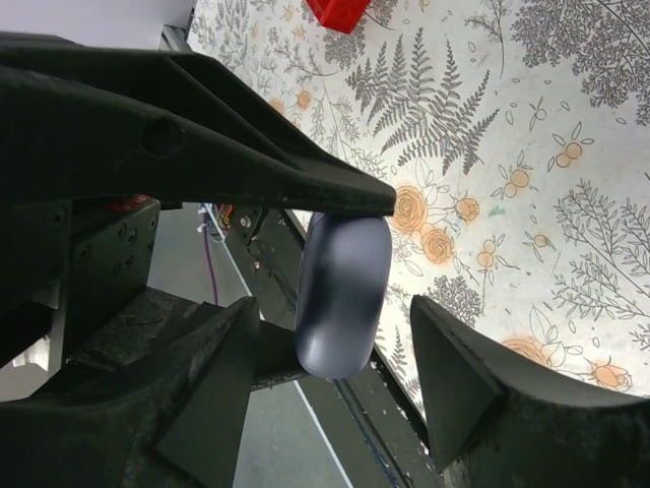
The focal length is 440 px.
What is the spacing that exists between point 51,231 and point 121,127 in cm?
4.2

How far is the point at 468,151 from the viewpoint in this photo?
0.315m

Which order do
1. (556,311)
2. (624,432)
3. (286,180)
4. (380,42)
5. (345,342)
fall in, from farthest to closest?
(380,42) > (556,311) > (345,342) > (286,180) > (624,432)

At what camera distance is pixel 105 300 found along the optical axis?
148 mm

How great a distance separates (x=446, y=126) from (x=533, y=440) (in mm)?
301

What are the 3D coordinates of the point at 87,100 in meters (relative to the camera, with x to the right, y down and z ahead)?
(-0.040, -0.024, 0.075)

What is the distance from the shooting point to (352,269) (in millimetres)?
132

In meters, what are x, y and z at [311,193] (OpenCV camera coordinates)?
(-0.004, -0.014, 0.120)

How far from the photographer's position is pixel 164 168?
0.307 ft

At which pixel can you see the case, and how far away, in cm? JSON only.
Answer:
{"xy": [341, 290], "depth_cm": 13.2}

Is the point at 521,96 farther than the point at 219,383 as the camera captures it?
Yes

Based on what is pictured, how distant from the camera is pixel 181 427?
76 mm

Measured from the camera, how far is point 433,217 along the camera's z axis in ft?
1.123

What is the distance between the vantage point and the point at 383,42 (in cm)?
36.6

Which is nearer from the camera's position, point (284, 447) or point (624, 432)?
point (624, 432)

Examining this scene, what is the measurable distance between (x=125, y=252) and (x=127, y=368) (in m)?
0.071

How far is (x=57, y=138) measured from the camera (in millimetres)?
74

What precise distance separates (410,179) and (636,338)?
18.9cm
